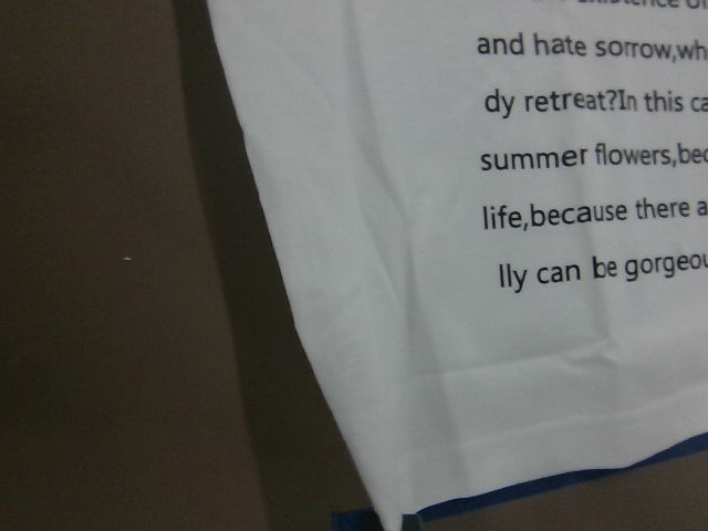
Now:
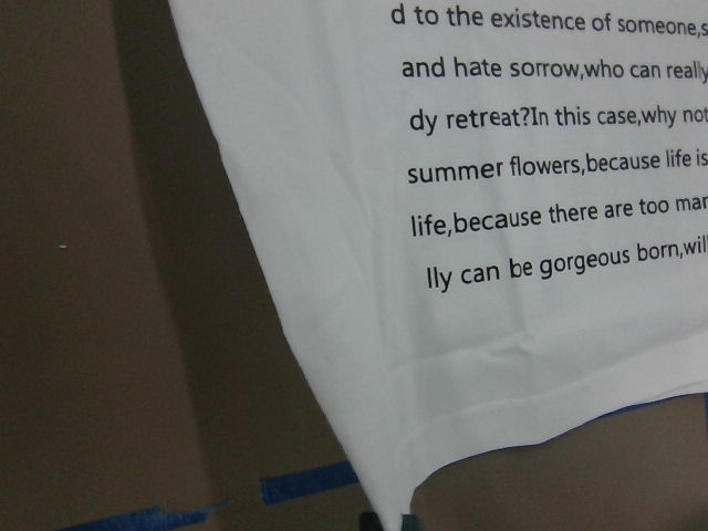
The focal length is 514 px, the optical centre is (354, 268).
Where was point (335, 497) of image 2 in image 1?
out of view
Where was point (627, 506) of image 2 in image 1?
out of view
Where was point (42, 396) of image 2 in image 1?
[95, 407]
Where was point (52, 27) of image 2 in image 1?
out of view
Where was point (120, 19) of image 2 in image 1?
out of view
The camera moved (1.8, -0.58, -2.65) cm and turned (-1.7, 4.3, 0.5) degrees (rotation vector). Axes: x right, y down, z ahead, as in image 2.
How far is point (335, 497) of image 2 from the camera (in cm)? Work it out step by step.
Same point in image 1: out of view, so can't triangulate
Estimated depth ≈ 21.1 cm
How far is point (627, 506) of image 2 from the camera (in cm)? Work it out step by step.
Same point in image 1: out of view, so can't triangulate
Estimated depth ≈ 25.4 cm
